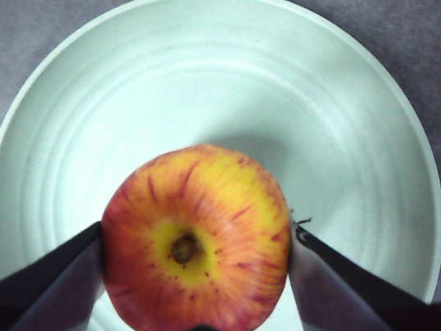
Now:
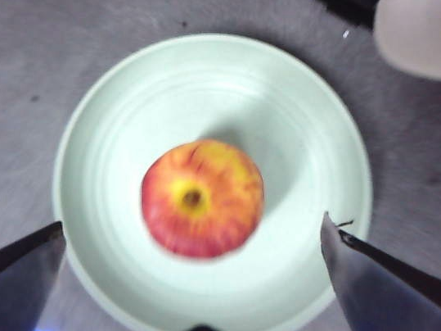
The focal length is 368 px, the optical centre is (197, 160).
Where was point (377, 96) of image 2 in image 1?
[437, 75]
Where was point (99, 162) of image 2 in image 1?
[52, 170]
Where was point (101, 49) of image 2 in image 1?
[60, 22]
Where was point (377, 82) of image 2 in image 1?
[436, 56]
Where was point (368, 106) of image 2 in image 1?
[424, 90]
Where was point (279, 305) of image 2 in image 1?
out of view
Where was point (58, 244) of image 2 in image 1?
on the gripper
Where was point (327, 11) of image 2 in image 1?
out of view
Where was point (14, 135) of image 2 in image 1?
out of view
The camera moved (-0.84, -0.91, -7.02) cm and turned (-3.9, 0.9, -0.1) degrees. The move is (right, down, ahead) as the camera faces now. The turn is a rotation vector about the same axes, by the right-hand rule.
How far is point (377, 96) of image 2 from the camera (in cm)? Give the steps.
Same point in image 1: (437, 75)
Lens distortion: small
With the camera's turn undone = (437, 75) rotated by (3.9, -0.9, 0.1) degrees = (433, 50)
Disparity in x = 433 - 377 = 56 px
Pixels from centre = 433 - 197 = 236 px
Depth = (focal length * move right - pixels from centre * move ahead) / disparity = (368 * (-0.84) - 236 * (-7.02)) / 56 = (-309.12 - (-1656.72)) / 56 = 1347.6 / 56 = 24.1 cm
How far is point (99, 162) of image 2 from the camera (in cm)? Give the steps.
Same point in image 1: (52, 170)
Lens distortion: small
With the camera's turn undone = (52, 170) rotated by (3.9, -0.9, 0.1) degrees = (45, 145)
Disparity in x = 45 - 99 = -54 px
Pixels from centre = 45 - 197 = -152 px
Depth = (focal length * move right - pixels from centre * move ahead) / disparity = (368 * (-0.84) - (-152) * (-7.02)) / (-54) = (-309.12 - 1067.04) / (-54) = -1376.16 / (-54) = 25.5 cm
